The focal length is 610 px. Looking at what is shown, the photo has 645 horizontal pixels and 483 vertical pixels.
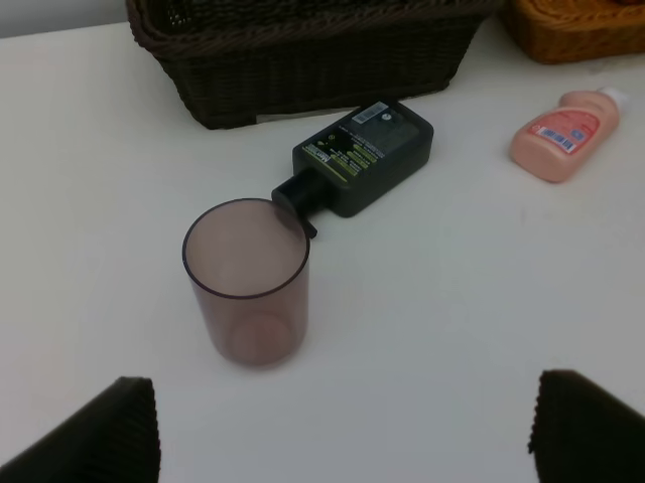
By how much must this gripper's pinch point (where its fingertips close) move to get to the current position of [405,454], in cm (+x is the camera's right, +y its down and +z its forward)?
(4.2, 9.2, 23.6)

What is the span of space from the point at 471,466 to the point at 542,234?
19.1cm

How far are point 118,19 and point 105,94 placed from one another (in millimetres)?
144

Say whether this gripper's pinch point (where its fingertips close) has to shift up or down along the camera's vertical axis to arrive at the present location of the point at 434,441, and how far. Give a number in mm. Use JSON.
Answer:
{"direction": "down", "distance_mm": 86}

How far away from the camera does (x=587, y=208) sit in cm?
48.1

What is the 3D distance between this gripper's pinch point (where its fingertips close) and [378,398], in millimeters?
267

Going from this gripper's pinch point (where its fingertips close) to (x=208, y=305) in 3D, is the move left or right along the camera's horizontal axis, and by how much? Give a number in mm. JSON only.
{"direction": "left", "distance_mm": 68}

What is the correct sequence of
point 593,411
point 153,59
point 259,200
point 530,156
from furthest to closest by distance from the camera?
point 153,59 → point 530,156 → point 259,200 → point 593,411

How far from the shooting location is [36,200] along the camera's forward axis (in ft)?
1.578

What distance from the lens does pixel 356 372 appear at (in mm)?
392

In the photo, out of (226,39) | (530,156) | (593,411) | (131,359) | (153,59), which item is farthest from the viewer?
(153,59)

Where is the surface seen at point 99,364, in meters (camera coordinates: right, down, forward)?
(-0.147, 0.076, 0.395)

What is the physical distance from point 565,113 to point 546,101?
0.231 feet

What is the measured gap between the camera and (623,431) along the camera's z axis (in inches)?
3.68

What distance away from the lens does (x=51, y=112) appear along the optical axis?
1.790 ft

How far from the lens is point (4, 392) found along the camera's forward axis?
38.2cm

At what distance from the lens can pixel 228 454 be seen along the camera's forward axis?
0.359 m

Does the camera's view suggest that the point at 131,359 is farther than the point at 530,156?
No

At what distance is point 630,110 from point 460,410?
0.344 metres

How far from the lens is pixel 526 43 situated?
589mm

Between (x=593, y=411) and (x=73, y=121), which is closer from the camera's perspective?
(x=593, y=411)

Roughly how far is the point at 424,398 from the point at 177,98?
35.2cm

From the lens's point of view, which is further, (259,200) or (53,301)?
(53,301)

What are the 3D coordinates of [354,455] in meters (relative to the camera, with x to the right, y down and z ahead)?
(0.015, 0.122, 0.359)

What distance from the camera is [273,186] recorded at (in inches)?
19.44

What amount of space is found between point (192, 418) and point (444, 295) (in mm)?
187

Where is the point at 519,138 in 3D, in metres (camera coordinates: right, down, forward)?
(0.154, -0.087, 0.496)
